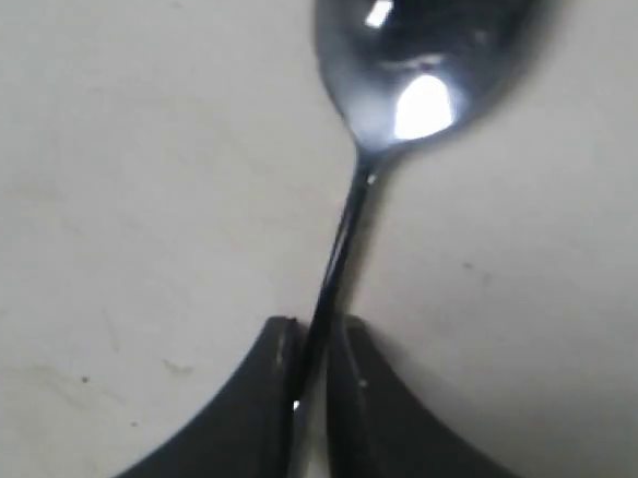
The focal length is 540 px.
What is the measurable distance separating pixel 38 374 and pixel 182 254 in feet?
0.169

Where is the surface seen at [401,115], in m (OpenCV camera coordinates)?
(0.015, -0.023, 0.098)

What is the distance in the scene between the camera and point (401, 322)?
0.371 feet

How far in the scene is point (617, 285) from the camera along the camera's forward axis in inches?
4.05

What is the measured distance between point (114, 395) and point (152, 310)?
26mm

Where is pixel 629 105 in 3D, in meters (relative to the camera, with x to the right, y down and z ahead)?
(0.054, -0.023, 0.093)

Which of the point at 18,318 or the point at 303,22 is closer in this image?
the point at 303,22

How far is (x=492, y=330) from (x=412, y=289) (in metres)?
0.018

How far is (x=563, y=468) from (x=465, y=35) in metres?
0.090

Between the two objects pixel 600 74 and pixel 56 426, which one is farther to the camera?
pixel 56 426

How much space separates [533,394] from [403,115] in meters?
0.063

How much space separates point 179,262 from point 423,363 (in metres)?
0.056

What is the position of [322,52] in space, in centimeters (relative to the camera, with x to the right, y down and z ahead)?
(0.1, -3.4, 9.8)

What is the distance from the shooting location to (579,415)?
11.2cm

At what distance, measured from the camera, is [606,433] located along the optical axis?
4.39 inches

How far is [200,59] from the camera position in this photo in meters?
0.101

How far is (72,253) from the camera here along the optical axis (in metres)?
0.120

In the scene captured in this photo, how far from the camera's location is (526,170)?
0.327 ft

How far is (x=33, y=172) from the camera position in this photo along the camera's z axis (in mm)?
114

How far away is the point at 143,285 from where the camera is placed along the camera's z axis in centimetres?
12.0

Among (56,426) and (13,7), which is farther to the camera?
(56,426)
